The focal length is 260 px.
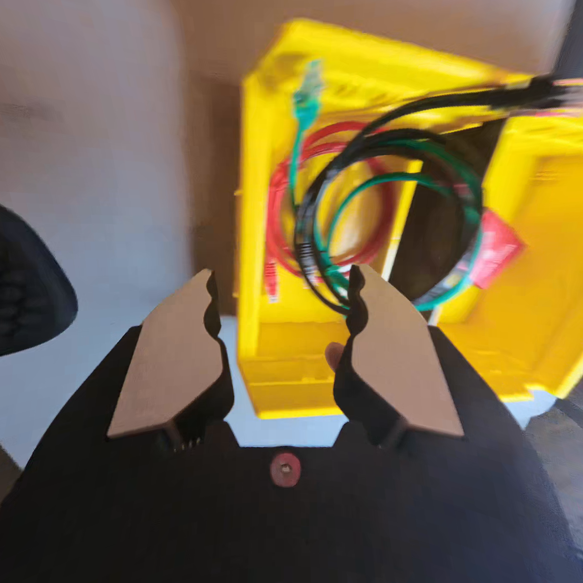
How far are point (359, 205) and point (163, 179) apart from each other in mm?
165

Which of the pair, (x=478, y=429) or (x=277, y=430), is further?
(x=277, y=430)

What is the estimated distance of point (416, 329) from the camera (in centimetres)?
8.9

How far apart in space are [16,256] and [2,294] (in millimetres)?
35

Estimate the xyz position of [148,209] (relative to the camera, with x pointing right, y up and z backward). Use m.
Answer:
(-0.115, 0.066, -0.206)

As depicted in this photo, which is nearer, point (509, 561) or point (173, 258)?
point (509, 561)

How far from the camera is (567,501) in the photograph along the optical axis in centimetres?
266.0

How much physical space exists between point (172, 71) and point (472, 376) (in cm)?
23.8

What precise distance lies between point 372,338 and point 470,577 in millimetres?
53

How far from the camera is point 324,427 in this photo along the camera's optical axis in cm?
36.5

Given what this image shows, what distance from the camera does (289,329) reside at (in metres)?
0.267

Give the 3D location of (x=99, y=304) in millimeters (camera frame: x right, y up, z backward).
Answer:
(-172, -12, -231)

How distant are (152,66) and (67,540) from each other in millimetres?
236

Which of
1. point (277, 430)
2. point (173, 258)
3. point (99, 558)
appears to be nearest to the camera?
point (99, 558)

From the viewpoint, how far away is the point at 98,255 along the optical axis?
213mm

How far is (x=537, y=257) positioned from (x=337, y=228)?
7.75 inches

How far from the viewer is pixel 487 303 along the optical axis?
0.988 feet

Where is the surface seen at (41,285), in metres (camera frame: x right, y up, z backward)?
(-0.195, 0.005, -0.199)

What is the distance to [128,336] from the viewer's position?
3.30 inches

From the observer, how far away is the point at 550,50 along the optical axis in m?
0.211

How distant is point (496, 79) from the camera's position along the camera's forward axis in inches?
4.71

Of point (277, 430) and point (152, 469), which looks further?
point (277, 430)

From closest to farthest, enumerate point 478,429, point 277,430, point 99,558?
point 99,558
point 478,429
point 277,430
